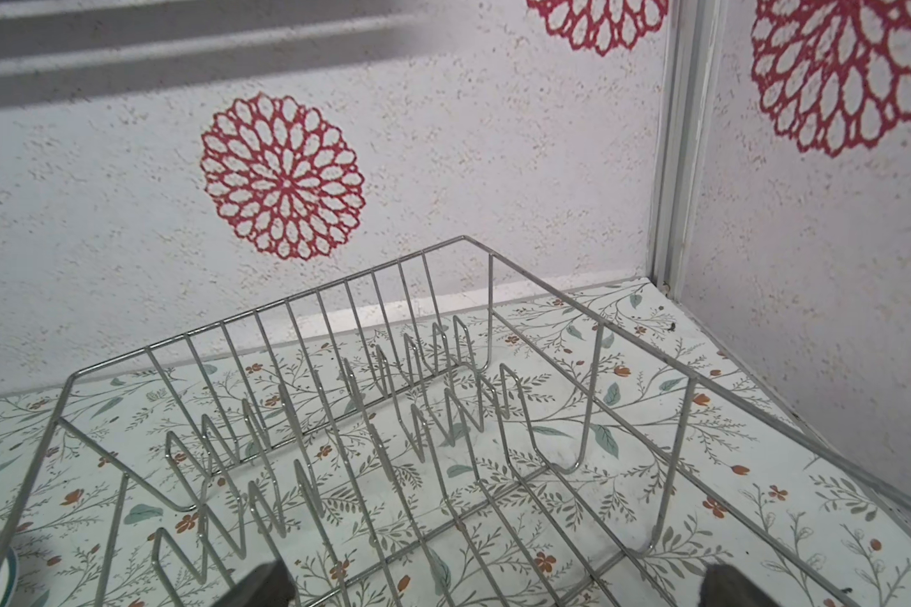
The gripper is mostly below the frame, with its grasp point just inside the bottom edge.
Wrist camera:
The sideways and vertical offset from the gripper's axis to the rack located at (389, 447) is 9 centimeters to the left and 16 centimeters down.
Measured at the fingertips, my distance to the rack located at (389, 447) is 30 centimeters.
